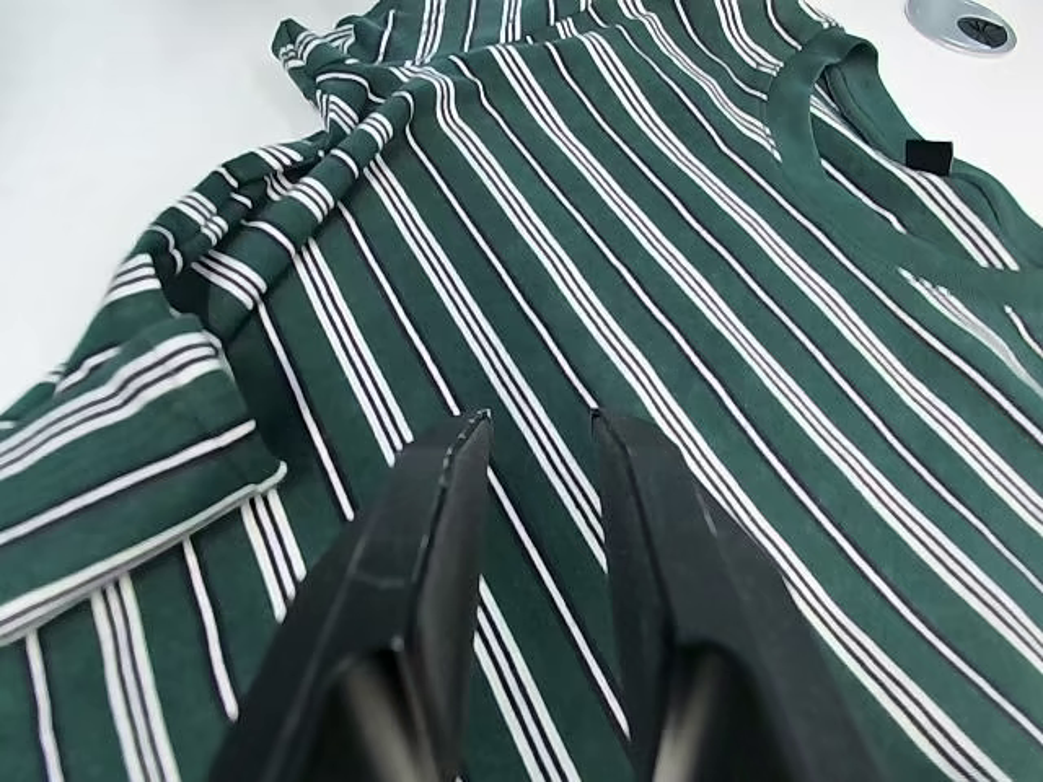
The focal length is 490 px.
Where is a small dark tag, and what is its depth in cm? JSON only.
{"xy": [928, 158], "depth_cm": 20.4}
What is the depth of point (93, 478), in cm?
12.5
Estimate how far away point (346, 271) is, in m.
0.17
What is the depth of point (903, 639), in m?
0.13
